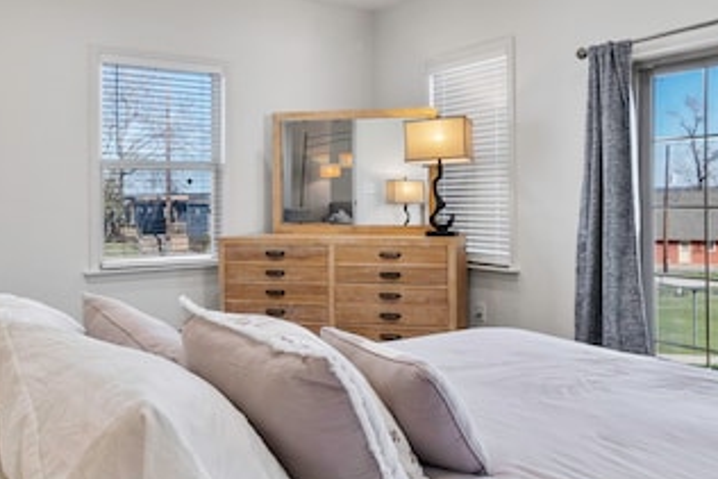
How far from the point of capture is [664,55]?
341cm

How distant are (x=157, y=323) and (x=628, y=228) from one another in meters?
2.67

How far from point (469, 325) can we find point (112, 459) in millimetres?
4112

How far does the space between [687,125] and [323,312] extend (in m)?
2.48

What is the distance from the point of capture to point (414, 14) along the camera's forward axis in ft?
16.6

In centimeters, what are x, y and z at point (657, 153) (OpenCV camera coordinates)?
(164, -47, 360)

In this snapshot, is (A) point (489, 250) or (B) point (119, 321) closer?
(B) point (119, 321)

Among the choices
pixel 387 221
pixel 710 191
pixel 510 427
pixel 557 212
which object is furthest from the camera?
pixel 387 221

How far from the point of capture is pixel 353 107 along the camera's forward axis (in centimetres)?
545

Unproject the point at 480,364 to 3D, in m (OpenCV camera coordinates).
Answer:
(0.39, 0.40, 2.13)

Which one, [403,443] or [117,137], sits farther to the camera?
[117,137]

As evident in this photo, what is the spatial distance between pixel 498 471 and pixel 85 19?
4055 mm

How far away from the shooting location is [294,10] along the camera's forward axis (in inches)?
202

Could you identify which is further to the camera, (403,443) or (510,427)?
(510,427)

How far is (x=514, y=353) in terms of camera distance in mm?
2244

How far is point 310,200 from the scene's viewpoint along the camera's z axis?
16.2 feet

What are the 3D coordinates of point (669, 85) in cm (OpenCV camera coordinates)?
(169, -84, 356)

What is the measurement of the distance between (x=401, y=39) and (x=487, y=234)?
1.75 meters

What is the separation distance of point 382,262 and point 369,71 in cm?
188

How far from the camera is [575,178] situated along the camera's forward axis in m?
3.87

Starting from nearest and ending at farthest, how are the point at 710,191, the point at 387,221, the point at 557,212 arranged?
the point at 710,191 → the point at 557,212 → the point at 387,221

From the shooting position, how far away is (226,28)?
484 centimetres

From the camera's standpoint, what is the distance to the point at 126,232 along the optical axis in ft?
15.1
